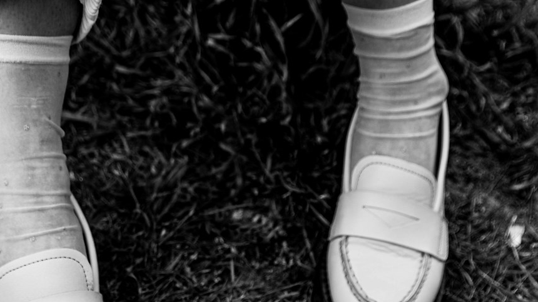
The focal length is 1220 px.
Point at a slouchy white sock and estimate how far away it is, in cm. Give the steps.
Position in the image: (22, 144)
Endpoints: (12, 34), (29, 252)
Apparent size = √((29 - 12)² + (252 - 34)²) = 219 px
True size ≈ 17.4 cm
Depth = focal length · true size / apparent size = 1220 · 17.4 / 219 = 96.9 cm
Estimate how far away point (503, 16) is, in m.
1.33
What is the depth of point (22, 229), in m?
0.97
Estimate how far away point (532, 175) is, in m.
1.23
